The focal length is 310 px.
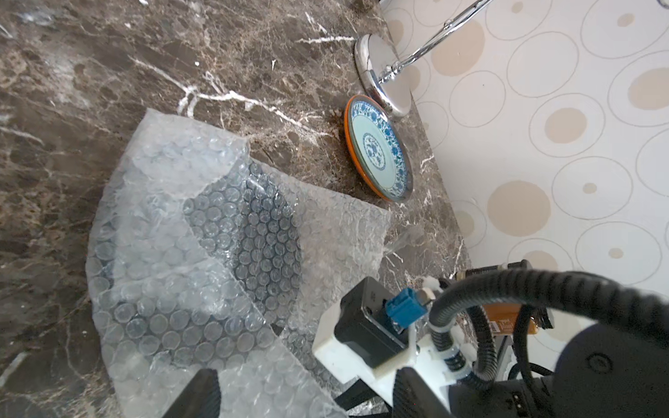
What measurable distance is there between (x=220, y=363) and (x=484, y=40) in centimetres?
71.9

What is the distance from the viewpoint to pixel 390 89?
0.518 metres

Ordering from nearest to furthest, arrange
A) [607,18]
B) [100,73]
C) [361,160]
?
[100,73]
[361,160]
[607,18]

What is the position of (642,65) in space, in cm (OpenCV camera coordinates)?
(48.0, -21.1, 53.4)

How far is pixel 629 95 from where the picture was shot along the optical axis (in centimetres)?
54.7

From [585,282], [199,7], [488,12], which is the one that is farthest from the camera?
[488,12]

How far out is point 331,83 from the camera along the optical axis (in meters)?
0.427

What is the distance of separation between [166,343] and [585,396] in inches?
7.67

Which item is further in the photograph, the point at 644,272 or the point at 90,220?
the point at 644,272

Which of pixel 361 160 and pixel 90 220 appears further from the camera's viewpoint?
pixel 361 160

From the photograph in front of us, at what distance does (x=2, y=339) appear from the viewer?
4.96 inches

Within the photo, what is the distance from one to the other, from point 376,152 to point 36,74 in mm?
362

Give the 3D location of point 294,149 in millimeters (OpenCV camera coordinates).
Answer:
(-44, -59, 324)

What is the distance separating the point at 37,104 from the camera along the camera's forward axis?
0.526ft

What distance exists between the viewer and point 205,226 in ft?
0.710

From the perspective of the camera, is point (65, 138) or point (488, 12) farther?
point (488, 12)

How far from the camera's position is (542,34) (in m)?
0.598

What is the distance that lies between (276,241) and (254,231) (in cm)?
2.4

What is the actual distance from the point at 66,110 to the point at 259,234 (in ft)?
0.493

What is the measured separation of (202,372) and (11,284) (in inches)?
5.02

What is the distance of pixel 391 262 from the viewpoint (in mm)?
409

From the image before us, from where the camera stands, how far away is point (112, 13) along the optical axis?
211 mm

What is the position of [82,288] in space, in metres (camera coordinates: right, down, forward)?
(-0.139, 0.041, 0.154)
